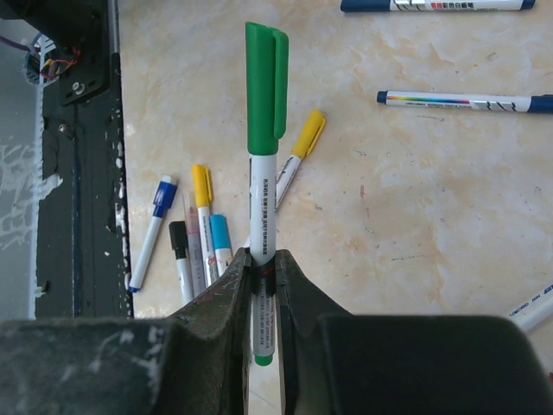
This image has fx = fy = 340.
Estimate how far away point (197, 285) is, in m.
0.278
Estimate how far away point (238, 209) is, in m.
0.291
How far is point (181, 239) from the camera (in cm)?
29.2
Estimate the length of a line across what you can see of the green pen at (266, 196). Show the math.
Real size ≈ 12.9 cm
Opposite edges: (266, 27), (266, 365)
Size in pixels = 365 − 27 = 338 px
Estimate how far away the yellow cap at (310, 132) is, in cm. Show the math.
Real size ≈ 4.0 cm
Opposite edges: (298, 157), (320, 113)
Size in pixels = √((320 − 298)² + (157 − 113)²) = 49 px
Distance from the camera = focal length × real size ÷ size in pixels = 340 × 4.0 ÷ 49 = 27.8 cm
